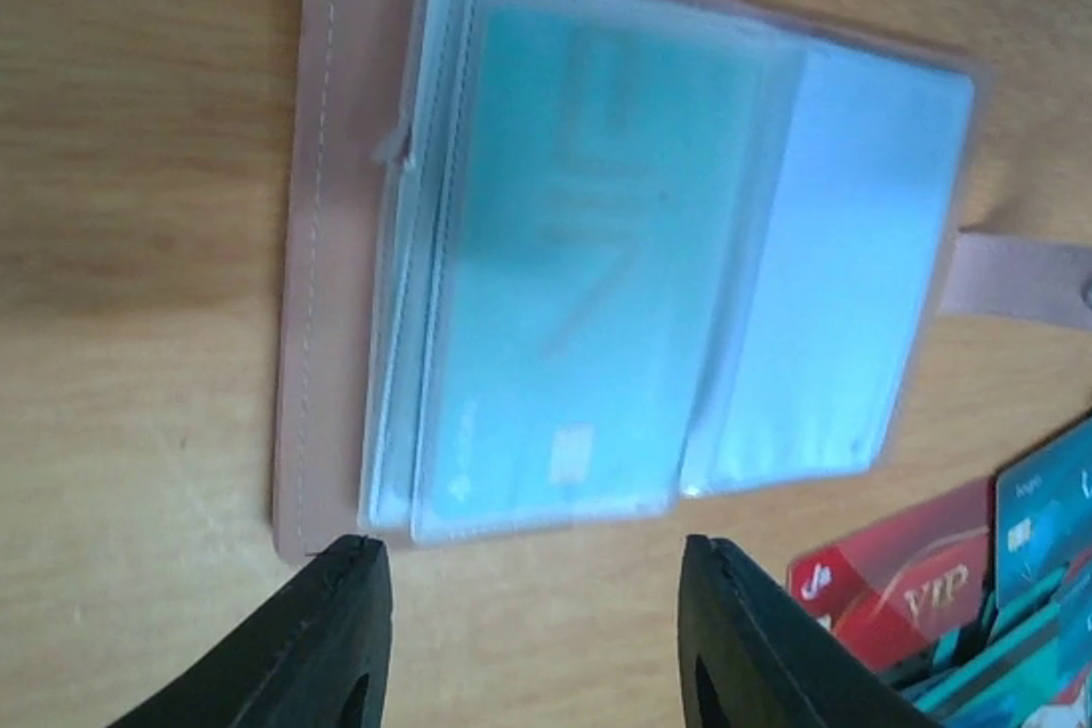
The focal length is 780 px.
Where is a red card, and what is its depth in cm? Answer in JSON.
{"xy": [891, 587], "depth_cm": 23.1}
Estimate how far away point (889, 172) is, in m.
0.169
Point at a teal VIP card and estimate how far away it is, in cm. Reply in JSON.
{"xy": [604, 164], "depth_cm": 13.3}
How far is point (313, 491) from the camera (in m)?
0.138
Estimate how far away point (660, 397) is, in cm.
15.2
